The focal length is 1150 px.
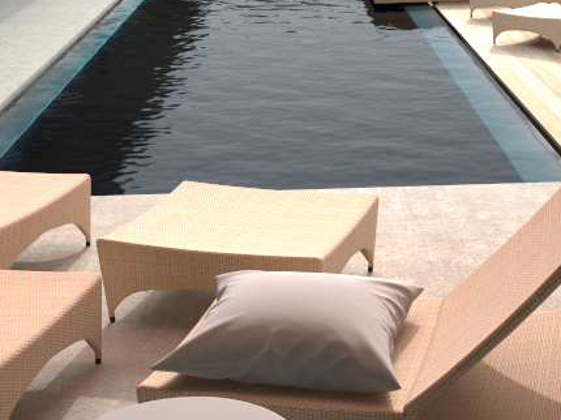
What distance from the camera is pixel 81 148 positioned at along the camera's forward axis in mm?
7362

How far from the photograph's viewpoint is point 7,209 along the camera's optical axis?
419cm

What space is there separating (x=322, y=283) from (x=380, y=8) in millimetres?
10420

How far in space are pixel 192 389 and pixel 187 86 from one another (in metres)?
6.58

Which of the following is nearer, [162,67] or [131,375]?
[131,375]

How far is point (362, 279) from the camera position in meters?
2.97

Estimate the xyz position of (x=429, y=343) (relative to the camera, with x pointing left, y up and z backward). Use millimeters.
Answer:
(-382, -342, -2938)

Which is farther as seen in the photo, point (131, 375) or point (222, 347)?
point (131, 375)

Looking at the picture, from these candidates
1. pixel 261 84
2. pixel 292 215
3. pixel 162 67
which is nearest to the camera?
pixel 292 215

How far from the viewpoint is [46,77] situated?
9.69 m

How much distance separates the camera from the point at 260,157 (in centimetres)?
702

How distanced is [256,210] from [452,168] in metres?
2.76

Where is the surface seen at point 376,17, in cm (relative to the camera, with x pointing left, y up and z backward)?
(-103, 206, -1232)

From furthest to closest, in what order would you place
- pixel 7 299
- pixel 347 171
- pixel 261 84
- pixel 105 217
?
1. pixel 261 84
2. pixel 347 171
3. pixel 105 217
4. pixel 7 299

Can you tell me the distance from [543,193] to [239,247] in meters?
1.89

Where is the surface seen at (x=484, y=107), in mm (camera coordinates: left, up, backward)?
(-1437, 720, -8092)

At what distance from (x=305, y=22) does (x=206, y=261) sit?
8.75 m

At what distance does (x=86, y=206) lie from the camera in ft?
14.9

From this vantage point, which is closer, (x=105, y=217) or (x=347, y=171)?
(x=105, y=217)

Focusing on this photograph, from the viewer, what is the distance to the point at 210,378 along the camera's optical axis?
2732 millimetres

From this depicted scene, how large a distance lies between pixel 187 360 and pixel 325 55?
7785mm

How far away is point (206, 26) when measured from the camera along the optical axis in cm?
1210

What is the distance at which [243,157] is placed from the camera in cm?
704
